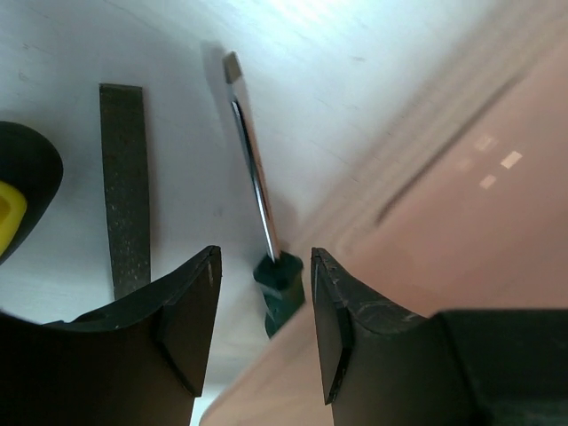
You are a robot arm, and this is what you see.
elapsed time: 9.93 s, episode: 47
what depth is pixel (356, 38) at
around 12.1 centimetres
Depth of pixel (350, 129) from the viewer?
around 14.6 centimetres
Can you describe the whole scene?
Two black gripper fingers reach in from the bottom of the view, with a screwdriver between them on a pale, slightly shiny surface. To the left are a dark flat strip and part of a rounded black and yellow object. A blurry pinkish object fills much of the right side.
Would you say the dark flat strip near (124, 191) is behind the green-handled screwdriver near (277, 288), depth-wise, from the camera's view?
no
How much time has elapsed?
The elapsed time is 9.93 s.
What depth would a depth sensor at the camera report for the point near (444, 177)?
around 18.4 centimetres
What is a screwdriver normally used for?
Turning screws
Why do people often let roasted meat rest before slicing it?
Resting helps the meat keep more of its juices when it is cut.
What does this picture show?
A black gripper is positioned over a small screwdriver lying on a pale surface, with a dark flat strip and a black and yellow object nearby.
